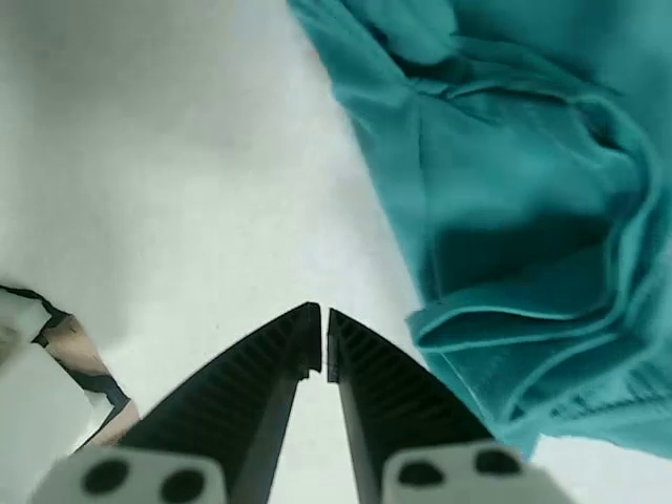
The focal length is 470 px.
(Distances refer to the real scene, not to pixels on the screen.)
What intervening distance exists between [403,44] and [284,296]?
9.8cm

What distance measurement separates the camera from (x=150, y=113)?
156 millimetres

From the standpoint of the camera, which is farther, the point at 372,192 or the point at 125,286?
the point at 125,286

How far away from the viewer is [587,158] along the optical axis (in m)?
0.14

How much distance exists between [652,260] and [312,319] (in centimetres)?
10.8

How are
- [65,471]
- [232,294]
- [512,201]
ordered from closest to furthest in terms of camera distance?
[65,471], [512,201], [232,294]

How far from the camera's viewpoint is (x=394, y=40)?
0.13 m

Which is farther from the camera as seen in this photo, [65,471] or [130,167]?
[130,167]

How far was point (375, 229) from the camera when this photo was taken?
16.3 centimetres

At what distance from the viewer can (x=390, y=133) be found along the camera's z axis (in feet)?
0.48

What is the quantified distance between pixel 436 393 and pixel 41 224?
0.17 metres

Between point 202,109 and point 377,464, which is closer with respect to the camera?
point 377,464

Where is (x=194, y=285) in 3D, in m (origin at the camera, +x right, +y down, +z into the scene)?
(-0.059, 0.013, 0.185)

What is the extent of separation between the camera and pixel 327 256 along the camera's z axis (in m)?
0.17

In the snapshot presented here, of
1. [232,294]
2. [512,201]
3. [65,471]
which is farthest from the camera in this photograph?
[232,294]

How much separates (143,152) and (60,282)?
0.07 meters

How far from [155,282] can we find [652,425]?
0.19m

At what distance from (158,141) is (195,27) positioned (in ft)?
0.13

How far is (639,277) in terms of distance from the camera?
15.0 cm

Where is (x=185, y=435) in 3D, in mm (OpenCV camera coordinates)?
(-28, 32, 84)

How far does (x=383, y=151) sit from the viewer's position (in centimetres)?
15.0

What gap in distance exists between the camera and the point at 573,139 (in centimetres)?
13.8

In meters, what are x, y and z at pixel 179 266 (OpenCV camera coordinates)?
(-0.064, 0.005, 0.182)
